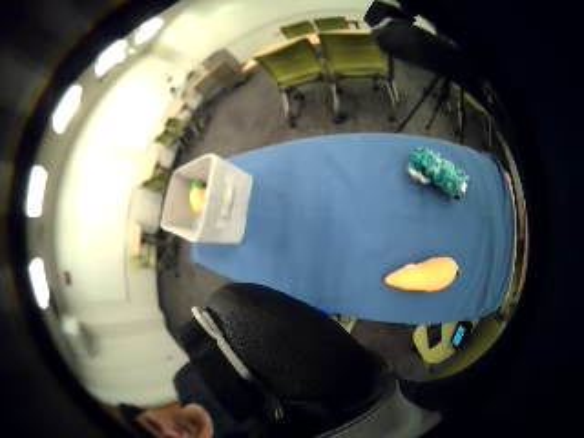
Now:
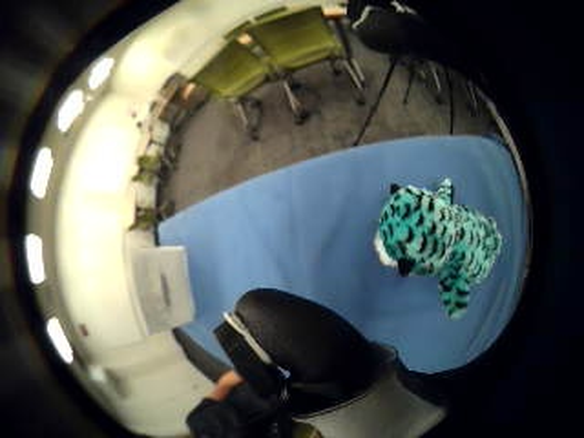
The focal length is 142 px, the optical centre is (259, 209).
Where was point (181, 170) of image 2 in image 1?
[207, 141]
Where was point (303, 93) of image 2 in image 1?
[344, 99]
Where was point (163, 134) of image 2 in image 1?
[194, 103]
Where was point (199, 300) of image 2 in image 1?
[254, 224]
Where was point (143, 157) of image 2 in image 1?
[172, 120]
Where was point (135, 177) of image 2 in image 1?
[159, 138]
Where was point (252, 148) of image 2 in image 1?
[288, 134]
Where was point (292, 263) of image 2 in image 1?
[358, 182]
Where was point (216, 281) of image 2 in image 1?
[285, 201]
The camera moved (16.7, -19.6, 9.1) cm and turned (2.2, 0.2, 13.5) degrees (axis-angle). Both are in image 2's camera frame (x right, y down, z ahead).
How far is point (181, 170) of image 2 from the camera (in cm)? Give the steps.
In image 1: (207, 141)
Lens distortion: too large to triangulate
Depth by eye ≈ 204.5 cm
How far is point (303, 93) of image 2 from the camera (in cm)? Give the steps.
In image 1: (344, 99)
Lens distortion: too large to triangulate
Depth by eye ≈ 93.6 cm
